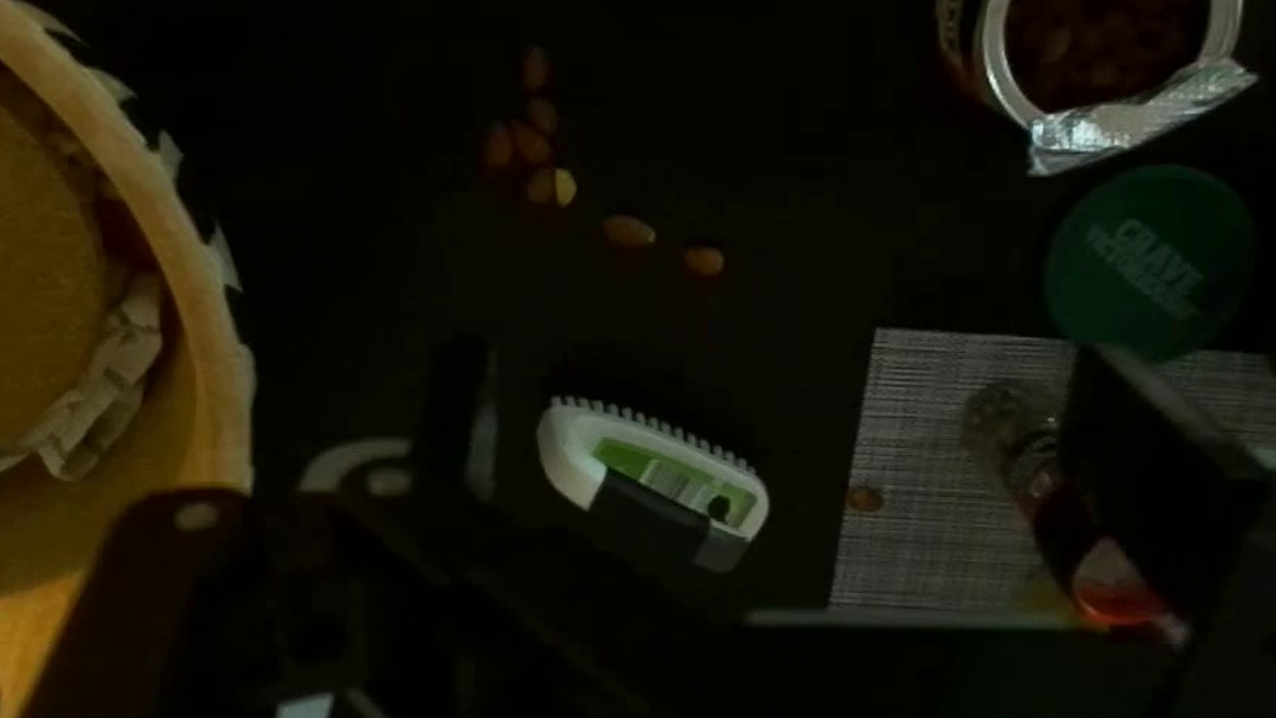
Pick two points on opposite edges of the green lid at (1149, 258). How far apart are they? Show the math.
Actual span ≈ 8.5 cm
Endpoints: (1052, 233), (1249, 284)
Span in pixels = √((1249 - 1052)² + (284 - 233)²) = 203 px
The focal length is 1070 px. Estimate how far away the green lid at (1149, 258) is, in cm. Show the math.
Distance = focal length · actual span / span in pixels = 1070 · 8.5 / 203 = 44.8 cm
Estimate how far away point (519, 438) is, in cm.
48.6
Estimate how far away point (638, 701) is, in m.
0.078
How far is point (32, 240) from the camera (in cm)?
38.0
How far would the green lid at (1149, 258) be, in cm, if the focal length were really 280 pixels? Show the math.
Distance = focal length · actual span / span in pixels = 280 · 8.5 / 203 = 11.7 cm
